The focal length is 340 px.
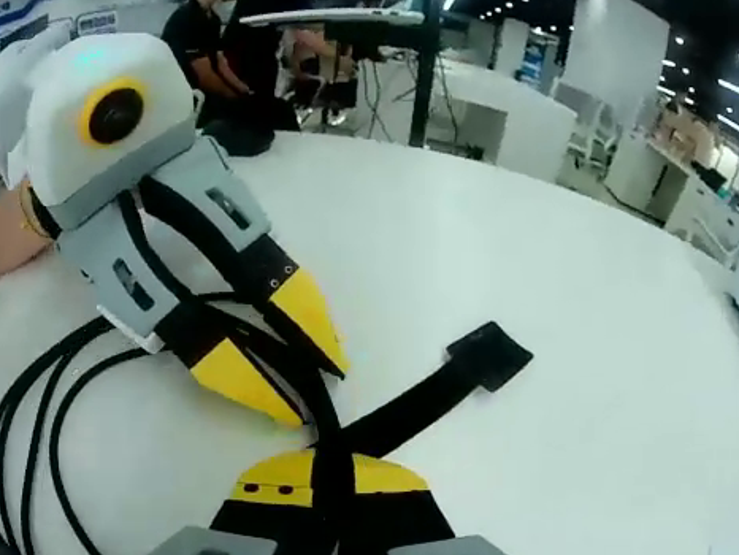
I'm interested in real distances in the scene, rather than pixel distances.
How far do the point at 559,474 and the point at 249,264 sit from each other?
0.564ft

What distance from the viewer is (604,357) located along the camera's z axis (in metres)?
0.179

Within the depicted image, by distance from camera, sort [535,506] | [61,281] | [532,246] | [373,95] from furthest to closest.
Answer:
[373,95], [532,246], [61,281], [535,506]

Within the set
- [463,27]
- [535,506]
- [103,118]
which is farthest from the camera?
[463,27]

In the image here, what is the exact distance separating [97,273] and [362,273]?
0.495 ft

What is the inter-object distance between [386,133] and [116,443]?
5.983 feet

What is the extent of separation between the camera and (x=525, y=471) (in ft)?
0.401

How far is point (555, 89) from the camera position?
79.23 inches

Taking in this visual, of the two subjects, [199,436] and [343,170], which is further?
[343,170]

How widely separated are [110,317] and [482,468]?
0.561ft

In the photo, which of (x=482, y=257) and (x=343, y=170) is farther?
(x=343, y=170)

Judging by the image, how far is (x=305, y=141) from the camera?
1.290 ft

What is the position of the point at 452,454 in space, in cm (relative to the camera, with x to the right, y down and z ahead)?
(3.7, 7.6, 12.8)

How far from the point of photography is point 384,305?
7.56 inches

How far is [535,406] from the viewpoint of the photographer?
14.9cm

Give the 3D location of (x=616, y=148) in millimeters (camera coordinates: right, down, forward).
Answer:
(2757, -1449, 2778)

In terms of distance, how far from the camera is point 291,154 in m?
0.357

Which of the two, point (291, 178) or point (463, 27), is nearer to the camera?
point (291, 178)

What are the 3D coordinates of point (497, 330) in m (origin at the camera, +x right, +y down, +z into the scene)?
(0.073, 0.029, 0.181)

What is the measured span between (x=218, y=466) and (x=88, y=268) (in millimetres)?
99

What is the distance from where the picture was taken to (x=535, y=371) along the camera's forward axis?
0.166 metres

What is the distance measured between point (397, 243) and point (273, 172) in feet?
0.526

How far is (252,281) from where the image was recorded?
131 millimetres
